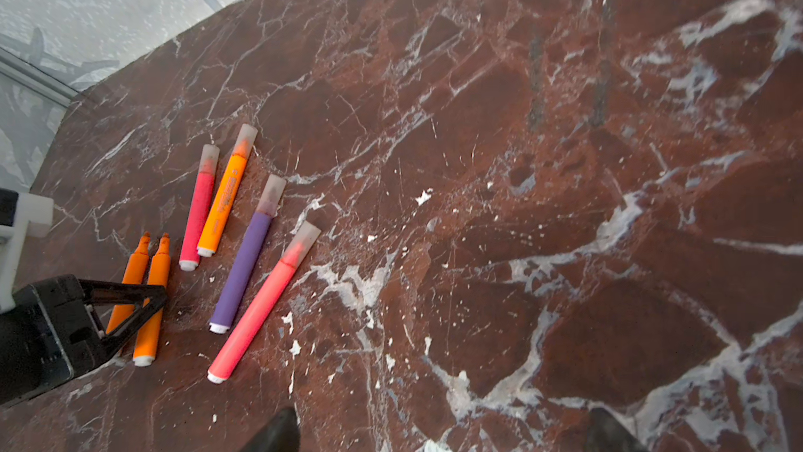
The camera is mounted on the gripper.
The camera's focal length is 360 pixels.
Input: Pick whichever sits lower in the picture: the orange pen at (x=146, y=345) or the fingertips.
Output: the fingertips
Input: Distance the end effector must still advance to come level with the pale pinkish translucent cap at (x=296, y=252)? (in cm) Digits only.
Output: 18.7
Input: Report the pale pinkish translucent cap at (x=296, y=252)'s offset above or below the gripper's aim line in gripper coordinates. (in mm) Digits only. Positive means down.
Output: 65
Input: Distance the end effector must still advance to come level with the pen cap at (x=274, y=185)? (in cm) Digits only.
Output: 25.0
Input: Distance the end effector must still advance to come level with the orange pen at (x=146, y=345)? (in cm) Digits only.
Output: 18.0
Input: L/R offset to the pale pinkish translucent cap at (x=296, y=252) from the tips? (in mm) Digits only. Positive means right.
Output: -110
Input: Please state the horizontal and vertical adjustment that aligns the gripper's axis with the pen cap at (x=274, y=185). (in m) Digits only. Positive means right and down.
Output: [-0.146, 0.037]
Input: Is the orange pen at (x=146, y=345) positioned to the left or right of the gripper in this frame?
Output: left
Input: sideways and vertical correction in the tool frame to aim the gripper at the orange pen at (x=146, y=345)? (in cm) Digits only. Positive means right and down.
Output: [-25.5, 15.1]
